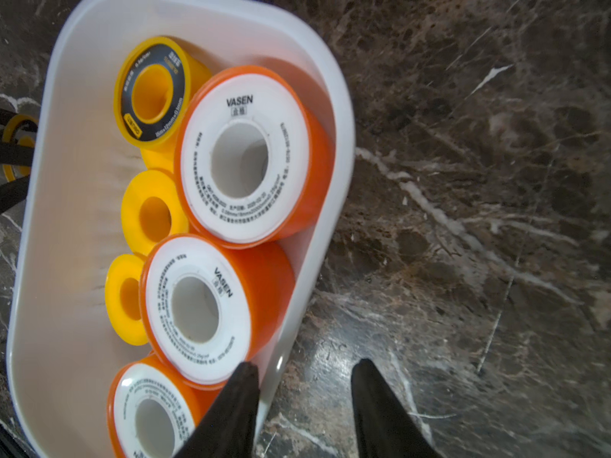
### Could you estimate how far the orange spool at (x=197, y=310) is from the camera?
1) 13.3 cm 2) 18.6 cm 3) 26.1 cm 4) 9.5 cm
1)

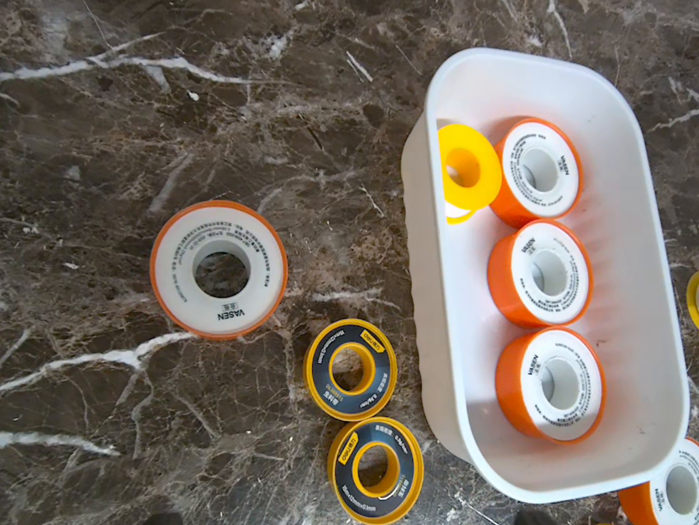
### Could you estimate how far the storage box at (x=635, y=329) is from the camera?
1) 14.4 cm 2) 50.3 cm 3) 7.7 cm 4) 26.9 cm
4)

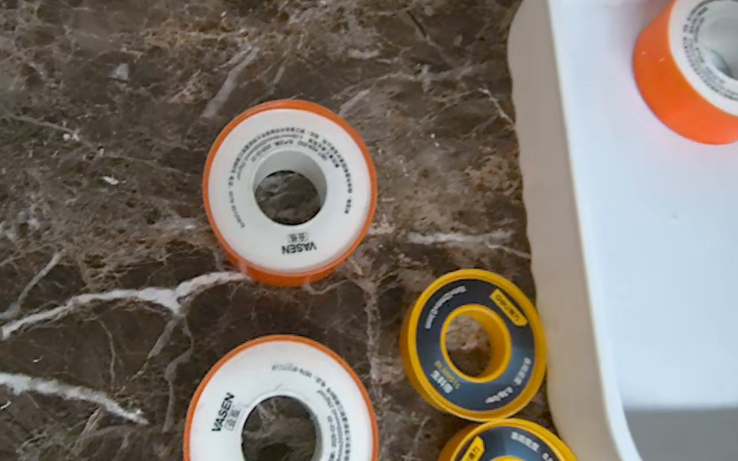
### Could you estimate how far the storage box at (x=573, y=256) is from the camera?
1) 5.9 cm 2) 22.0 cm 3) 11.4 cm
2)

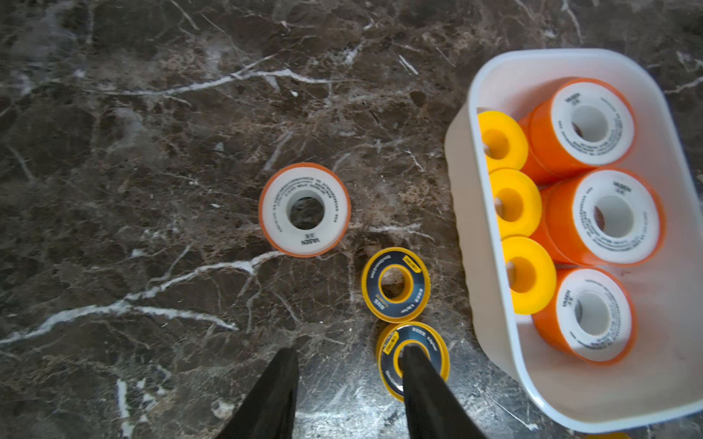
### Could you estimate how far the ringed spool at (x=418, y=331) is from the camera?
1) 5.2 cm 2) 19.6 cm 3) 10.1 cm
2)

